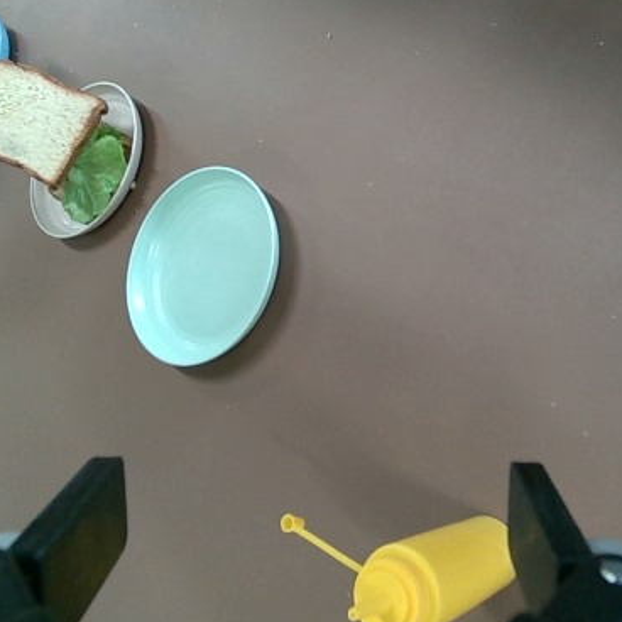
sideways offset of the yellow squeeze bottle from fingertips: Right by 4.2 cm
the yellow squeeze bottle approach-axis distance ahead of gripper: 15.6 cm
